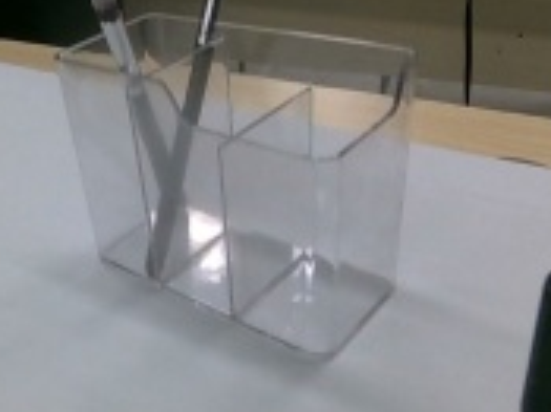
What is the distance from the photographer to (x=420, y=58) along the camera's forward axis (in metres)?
1.500

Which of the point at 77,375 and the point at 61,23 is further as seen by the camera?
the point at 61,23

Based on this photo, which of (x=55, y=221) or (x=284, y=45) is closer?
(x=284, y=45)

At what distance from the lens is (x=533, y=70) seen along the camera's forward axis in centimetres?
143.0

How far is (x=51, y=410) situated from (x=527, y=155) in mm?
312

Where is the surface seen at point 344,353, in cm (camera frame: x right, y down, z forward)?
(2.5, 5.6, 26.3)

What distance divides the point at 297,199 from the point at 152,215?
0.075 m

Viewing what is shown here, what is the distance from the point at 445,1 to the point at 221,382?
4.282 feet

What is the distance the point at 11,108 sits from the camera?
476 mm

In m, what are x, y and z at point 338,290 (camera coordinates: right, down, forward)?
(0.021, 0.030, 0.247)

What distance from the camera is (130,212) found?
0.284m

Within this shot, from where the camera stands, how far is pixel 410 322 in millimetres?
277

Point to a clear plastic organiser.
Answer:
(250, 183)

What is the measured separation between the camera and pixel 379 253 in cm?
26.6

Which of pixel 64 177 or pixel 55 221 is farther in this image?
pixel 64 177

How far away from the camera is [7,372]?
0.254 metres

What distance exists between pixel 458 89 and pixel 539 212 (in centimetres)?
122.0

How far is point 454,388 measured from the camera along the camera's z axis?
0.247 metres
